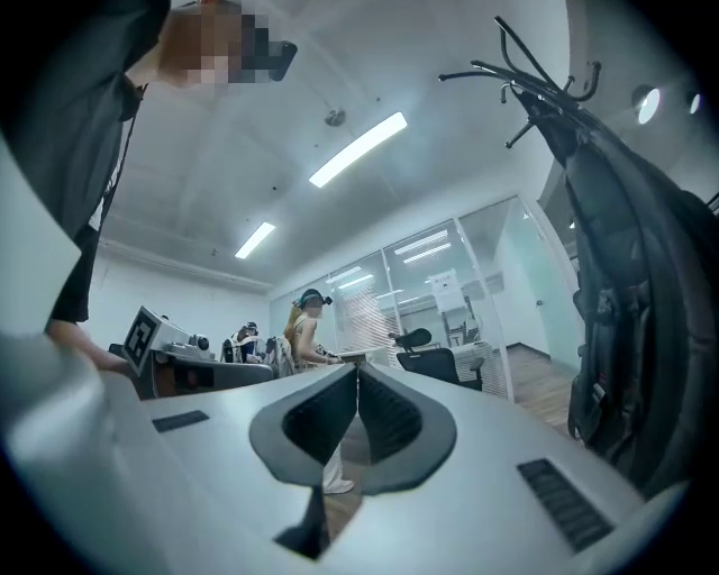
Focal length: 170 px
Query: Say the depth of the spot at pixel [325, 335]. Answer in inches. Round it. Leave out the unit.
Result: 110
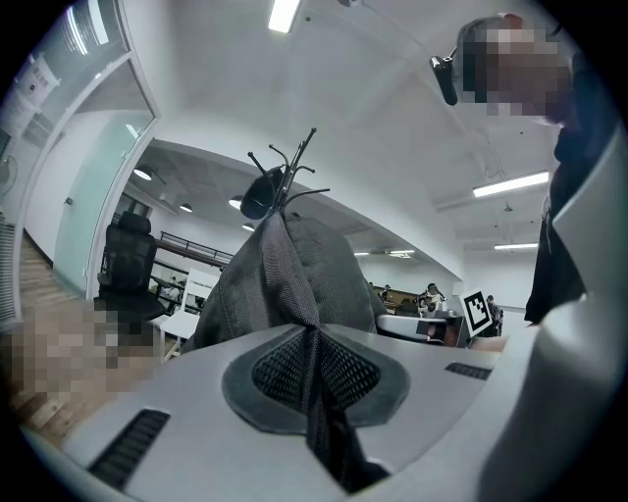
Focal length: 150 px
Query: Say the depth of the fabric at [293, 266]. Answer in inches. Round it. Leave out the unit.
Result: 5
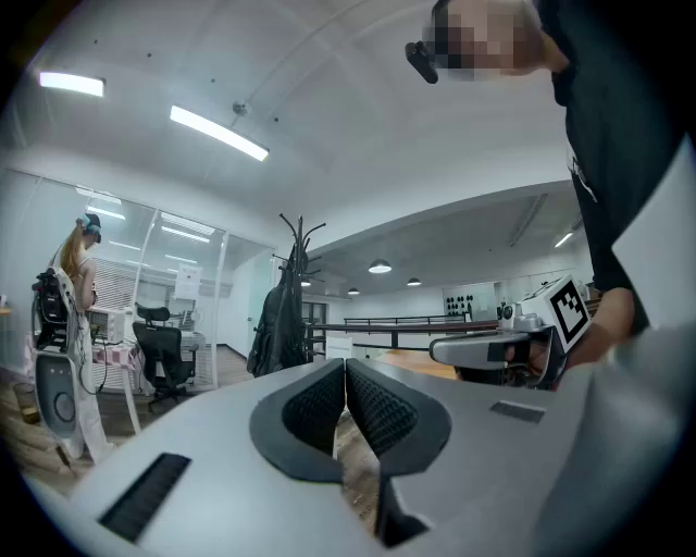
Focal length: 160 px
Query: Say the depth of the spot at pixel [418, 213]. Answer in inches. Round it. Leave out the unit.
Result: 66
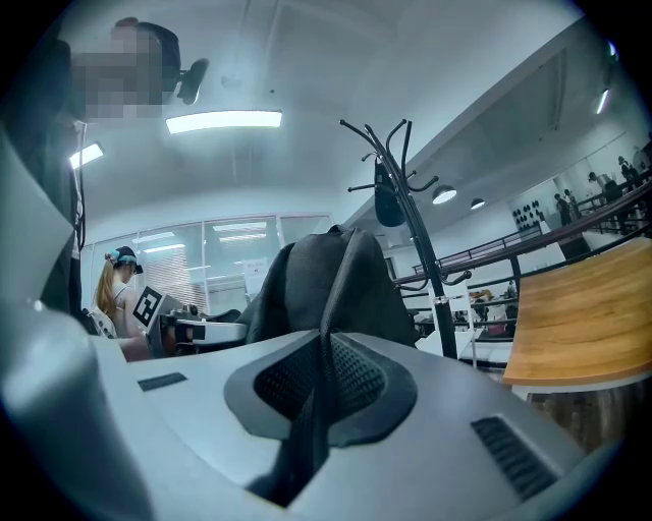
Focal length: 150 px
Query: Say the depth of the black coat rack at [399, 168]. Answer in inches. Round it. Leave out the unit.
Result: 19
